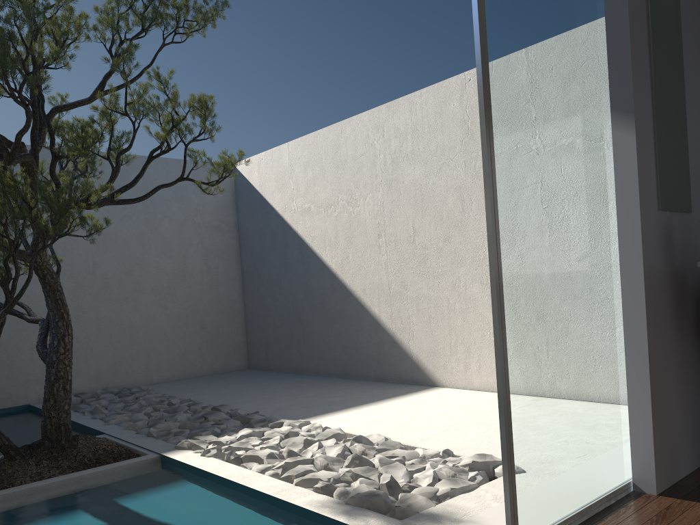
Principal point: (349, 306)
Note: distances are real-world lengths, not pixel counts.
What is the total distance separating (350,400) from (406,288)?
1.28 metres

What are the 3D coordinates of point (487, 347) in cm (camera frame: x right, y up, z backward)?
(118, -36, -521)

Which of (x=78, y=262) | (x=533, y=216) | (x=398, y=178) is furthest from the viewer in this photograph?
(x=78, y=262)

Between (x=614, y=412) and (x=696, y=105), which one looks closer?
(x=614, y=412)

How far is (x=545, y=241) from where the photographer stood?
88.7 inches

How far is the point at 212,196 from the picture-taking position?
7.88m

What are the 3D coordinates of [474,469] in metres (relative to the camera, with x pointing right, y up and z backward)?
(0.63, -0.83, -3.07)

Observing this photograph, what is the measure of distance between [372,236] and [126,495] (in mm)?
3699

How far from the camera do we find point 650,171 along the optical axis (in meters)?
2.61

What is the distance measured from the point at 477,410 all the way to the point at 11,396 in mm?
4819

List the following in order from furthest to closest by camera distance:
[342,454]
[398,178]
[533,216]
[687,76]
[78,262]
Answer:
[78,262] > [398,178] > [342,454] > [687,76] > [533,216]

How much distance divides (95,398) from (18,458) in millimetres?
2646

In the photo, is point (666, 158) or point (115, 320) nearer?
point (666, 158)

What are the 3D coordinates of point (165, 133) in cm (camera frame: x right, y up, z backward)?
(-105, 98, -342)

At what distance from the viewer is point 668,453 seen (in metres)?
2.65

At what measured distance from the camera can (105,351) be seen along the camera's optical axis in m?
6.93

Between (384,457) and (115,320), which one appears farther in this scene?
(115,320)

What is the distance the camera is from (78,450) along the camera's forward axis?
150 inches

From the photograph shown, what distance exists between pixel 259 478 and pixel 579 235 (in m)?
2.01

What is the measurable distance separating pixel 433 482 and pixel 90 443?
237cm

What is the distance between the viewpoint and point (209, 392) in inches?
250

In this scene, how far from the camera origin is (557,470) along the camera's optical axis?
2269mm

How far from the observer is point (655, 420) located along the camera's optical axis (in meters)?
2.58
